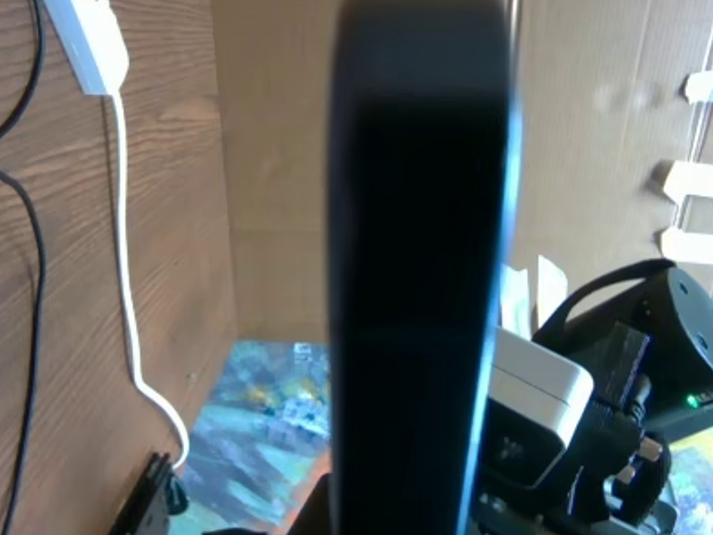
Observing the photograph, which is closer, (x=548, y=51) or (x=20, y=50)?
(x=20, y=50)

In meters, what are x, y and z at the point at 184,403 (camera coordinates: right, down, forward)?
(-0.230, 0.182, 0.786)

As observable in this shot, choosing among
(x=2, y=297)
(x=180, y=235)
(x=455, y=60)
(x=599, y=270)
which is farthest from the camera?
(x=599, y=270)

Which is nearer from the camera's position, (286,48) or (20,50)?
(20,50)

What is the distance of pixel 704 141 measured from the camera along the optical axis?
930 millimetres

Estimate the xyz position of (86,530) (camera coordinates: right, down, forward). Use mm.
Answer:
(-247, 240, 528)

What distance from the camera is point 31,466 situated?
0.45 metres

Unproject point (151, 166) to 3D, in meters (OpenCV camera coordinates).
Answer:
(-0.230, -0.113, 0.670)

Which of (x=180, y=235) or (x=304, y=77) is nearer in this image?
(x=180, y=235)

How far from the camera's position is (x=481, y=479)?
8.09 inches

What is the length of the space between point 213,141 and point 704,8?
29.31 inches

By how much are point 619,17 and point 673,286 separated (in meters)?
0.78

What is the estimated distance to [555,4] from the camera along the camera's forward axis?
34.18 inches

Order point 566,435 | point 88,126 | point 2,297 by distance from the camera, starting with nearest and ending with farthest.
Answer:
point 566,435, point 2,297, point 88,126

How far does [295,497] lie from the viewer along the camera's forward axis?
1.22 meters

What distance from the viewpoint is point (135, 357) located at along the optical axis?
626 mm

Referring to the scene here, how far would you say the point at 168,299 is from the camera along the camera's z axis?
0.72m

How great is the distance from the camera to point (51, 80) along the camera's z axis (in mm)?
467

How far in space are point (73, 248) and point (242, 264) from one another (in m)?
0.53

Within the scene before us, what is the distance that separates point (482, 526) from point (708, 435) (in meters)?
1.17

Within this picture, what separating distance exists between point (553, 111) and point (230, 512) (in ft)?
3.27

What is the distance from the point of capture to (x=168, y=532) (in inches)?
25.67

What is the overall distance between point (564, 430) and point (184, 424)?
70.7 cm
